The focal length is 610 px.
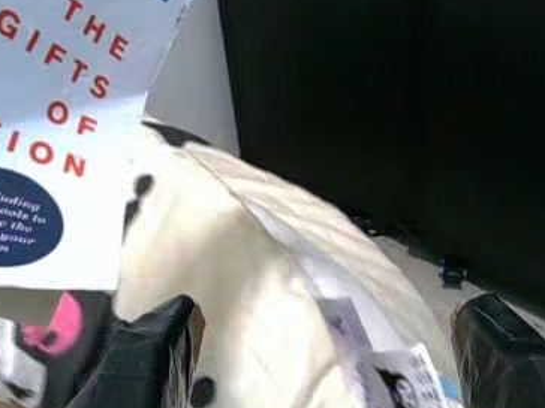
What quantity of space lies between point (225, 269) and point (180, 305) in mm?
283

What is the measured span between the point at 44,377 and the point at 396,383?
22.3 cm

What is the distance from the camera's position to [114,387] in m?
0.075

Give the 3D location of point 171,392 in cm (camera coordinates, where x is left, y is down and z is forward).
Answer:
(1.4, 2.6, 8.1)

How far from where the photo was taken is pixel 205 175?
46.1cm

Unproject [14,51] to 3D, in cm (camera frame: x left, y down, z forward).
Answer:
(7.7, -4.5, 18.4)

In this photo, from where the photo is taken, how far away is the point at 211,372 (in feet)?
1.158

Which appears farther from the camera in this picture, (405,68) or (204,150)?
(405,68)

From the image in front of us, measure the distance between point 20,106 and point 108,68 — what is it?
0.032 m

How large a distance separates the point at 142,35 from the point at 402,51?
0.822m

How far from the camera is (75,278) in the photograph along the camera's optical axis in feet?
0.628

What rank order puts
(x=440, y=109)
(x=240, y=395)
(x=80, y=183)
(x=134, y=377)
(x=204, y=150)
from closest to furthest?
(x=134, y=377) < (x=80, y=183) < (x=240, y=395) < (x=204, y=150) < (x=440, y=109)

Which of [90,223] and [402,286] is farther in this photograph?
[402,286]

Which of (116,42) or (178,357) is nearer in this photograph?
(178,357)

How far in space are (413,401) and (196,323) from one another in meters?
0.319

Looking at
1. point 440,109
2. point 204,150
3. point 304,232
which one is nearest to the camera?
point 304,232

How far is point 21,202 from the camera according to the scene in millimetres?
185

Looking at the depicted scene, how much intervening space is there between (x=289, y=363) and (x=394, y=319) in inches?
5.81

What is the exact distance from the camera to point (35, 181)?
0.188 meters

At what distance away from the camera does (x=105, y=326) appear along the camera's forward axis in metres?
0.368

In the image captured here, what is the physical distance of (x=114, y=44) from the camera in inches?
8.04

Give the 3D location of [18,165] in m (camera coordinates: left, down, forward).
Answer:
(0.077, -0.012, 0.186)

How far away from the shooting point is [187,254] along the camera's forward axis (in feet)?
1.284
